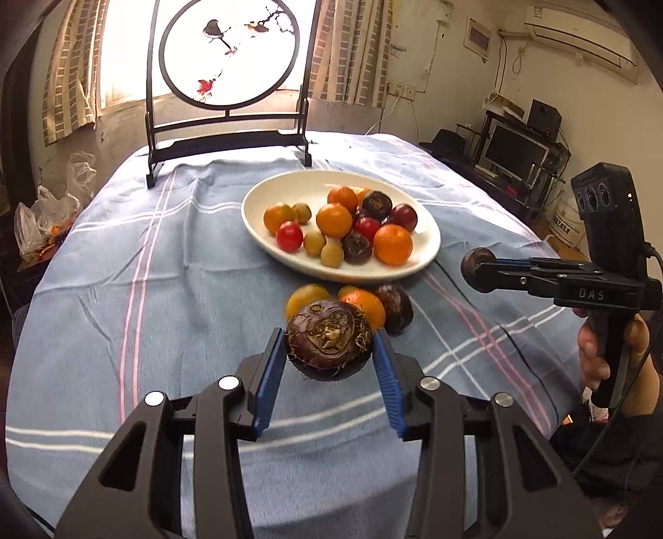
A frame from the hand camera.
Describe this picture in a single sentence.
A gripper holds a round dark brown item above a table with a blue cloth and a plate of colourful fruit, while a person's hand holds another gripping device on the right.
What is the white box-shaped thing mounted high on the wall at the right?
It is an air conditioner.
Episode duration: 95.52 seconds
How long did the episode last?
The episode lasted 95.52 seconds.
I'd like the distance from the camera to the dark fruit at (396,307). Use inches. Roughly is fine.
8 inches
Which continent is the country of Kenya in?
Kenya is in Africa.
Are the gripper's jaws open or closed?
Partly open, gripping an item
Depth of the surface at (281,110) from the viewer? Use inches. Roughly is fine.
42 inches
